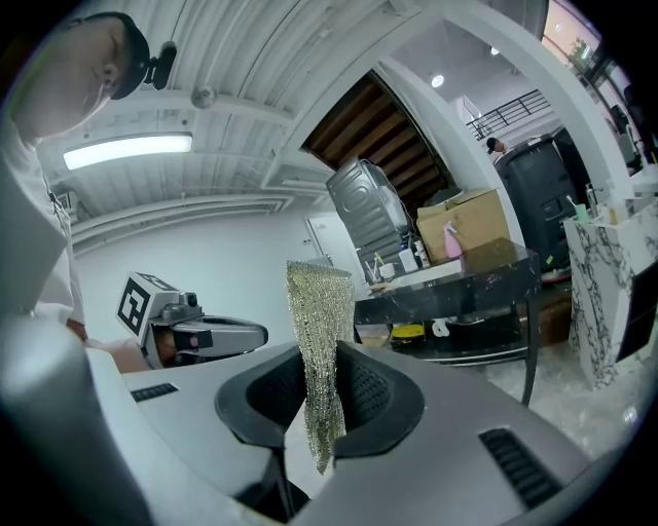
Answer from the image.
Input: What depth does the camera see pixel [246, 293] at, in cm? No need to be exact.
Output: 212 centimeters
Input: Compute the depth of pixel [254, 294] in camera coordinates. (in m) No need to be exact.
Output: 2.19 meters
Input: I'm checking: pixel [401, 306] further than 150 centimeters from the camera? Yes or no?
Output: No
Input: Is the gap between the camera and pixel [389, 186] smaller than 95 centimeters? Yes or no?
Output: No
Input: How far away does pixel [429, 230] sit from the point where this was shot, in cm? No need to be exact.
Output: 90 centimeters
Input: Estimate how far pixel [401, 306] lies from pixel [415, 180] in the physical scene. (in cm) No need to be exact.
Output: 262 centimeters
